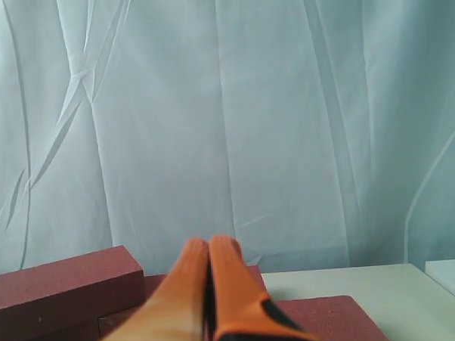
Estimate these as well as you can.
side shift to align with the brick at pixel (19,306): Left 23.7 centimeters.
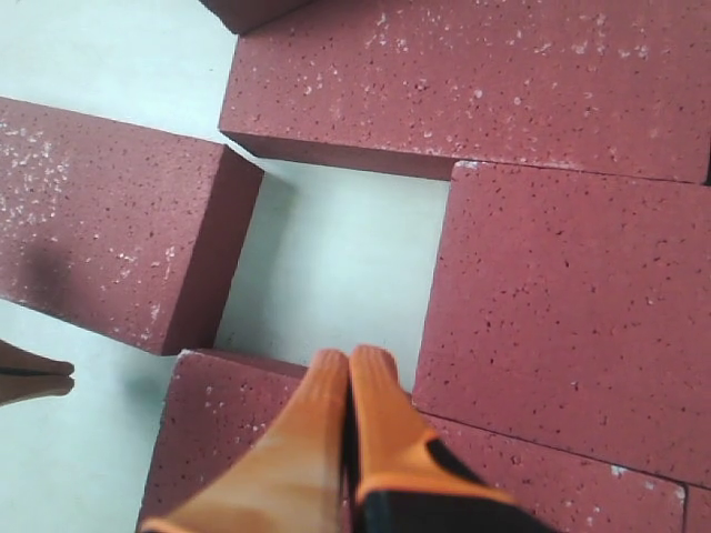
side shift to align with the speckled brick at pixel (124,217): Left 12.7 centimeters.
